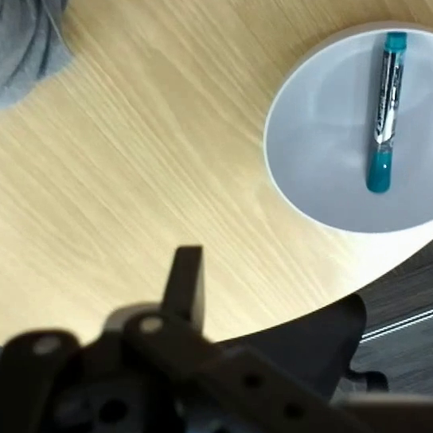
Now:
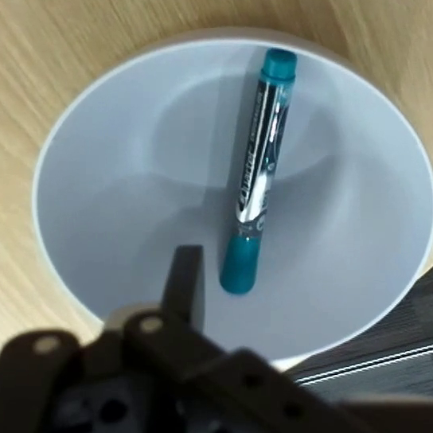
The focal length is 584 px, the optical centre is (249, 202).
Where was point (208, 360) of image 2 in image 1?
on the gripper
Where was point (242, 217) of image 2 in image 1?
[379, 139]
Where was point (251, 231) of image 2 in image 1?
[386, 147]
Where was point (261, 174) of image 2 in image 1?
[390, 110]
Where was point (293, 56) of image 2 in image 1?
[404, 34]
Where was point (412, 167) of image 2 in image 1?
out of view
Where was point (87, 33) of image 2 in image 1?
[274, 40]
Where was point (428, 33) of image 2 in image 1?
out of view
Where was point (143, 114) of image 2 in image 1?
[310, 83]
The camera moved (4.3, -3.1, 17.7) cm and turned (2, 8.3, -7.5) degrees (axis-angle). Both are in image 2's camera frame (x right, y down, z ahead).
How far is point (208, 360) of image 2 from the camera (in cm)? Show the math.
Same point in image 1: it moves with the camera, so can't triangulate
Depth by eye ~ 9.8 cm
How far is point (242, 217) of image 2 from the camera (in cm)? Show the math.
Same point in image 1: (379, 139)
Lens distortion: small
Without the rotation = (379, 139) rotated by (-2, -8.3, 7.5) degrees = (298, 172)
Disparity in x = 298 - 242 = 56 px
Pixels from centre = 298 - 249 = 49 px
Depth = (focal length * move right - pixels from centre * move ahead) / disparity = (584 * 4.3 - 49 * 17.7) / 56 = (2511.2 - 867.3) / 56 = 1643.9 / 56 = 29.4 cm
